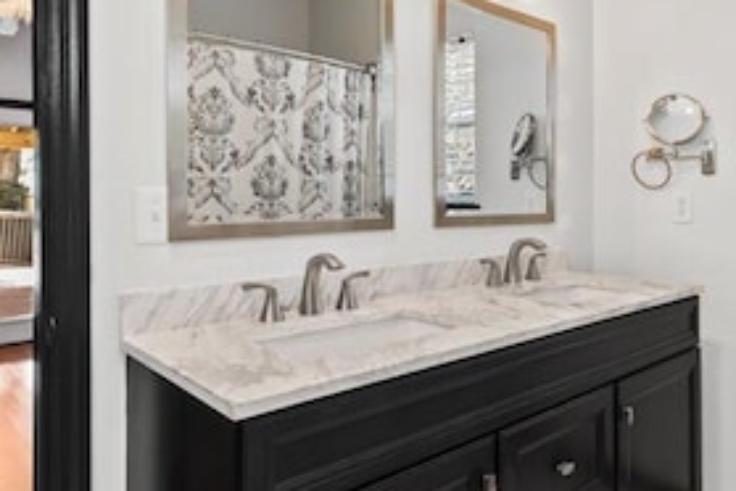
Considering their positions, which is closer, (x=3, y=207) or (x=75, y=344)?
(x=75, y=344)

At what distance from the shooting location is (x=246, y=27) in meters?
1.63

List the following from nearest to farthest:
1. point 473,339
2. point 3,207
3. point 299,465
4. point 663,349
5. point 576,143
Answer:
point 299,465 → point 473,339 → point 663,349 → point 576,143 → point 3,207

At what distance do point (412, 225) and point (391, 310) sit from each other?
0.33 meters

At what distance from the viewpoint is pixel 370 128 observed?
73.2 inches

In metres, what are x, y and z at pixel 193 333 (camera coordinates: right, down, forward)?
(-0.36, 0.19, 1.51)

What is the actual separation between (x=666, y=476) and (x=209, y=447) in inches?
55.2

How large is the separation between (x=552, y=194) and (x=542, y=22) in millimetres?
648

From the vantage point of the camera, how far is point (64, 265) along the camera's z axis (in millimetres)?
1388

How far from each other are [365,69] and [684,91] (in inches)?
47.1

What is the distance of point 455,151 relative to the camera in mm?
2054

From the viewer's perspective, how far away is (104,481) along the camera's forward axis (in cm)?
147

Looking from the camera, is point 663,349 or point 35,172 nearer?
point 35,172

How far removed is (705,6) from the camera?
205 cm

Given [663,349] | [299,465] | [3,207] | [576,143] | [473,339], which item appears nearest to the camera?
[299,465]

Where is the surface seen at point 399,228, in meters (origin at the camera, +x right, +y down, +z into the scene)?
(0.12, -0.06, 1.95)

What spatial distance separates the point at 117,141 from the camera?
144 cm

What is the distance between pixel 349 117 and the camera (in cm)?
183

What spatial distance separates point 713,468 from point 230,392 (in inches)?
75.9

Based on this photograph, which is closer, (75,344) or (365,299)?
(75,344)

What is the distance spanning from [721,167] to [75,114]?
1.94 metres

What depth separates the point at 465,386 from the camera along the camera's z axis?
1.32 metres

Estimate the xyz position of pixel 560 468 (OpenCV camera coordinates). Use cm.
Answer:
(48, 53, 152)
